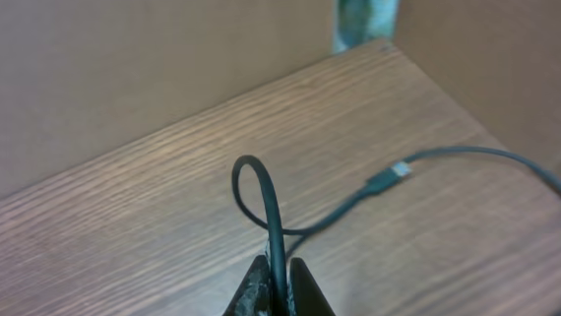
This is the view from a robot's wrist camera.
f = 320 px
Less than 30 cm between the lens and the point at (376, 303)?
Yes.
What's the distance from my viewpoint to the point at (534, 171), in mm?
Depth: 261 mm.
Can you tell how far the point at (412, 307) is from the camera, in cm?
About 22 cm.
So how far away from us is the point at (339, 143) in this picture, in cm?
Around 30 cm.
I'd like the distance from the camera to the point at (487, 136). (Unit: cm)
Depth: 28 cm.
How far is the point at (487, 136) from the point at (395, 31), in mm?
Close to 153 mm.
